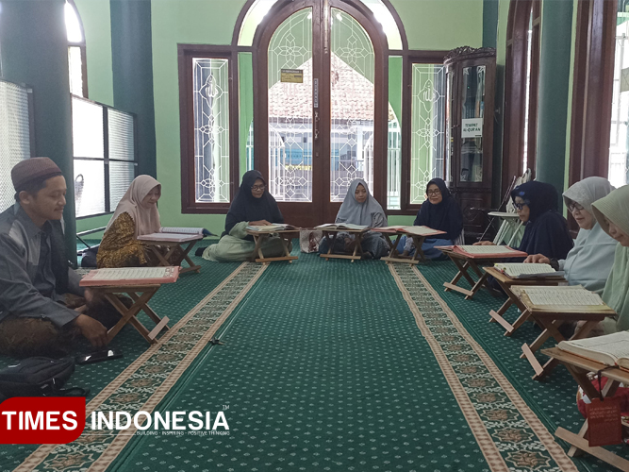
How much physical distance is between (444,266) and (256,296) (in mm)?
2037

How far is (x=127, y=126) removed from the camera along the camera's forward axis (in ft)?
22.2

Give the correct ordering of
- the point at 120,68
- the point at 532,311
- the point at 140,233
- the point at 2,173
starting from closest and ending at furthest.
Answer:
the point at 532,311 < the point at 2,173 < the point at 140,233 < the point at 120,68

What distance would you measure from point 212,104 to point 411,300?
4.53 meters

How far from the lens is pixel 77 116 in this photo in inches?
212

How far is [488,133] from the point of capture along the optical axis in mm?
6207

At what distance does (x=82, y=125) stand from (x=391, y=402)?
4573 mm

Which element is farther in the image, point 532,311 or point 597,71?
point 597,71

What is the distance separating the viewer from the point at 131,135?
6.91m

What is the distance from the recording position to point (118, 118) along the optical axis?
6.47 metres

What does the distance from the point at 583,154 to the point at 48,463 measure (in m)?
4.48

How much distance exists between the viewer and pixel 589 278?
269 centimetres

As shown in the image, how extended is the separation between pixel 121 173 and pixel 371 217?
2982 mm

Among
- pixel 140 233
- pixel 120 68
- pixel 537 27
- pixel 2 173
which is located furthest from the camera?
pixel 120 68

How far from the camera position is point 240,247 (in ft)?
18.2

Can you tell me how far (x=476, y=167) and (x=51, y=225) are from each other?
4.75 meters

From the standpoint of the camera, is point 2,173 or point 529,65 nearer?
point 2,173

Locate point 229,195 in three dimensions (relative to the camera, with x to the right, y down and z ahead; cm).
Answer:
(-113, -53, 741)

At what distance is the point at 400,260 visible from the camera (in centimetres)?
537

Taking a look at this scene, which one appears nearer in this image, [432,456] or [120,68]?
[432,456]

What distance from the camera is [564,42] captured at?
182 inches

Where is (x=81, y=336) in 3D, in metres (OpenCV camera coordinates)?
(-1.21, 0.52, 2.90)

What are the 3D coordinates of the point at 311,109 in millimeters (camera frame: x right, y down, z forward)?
(-37, -1624, 7219)
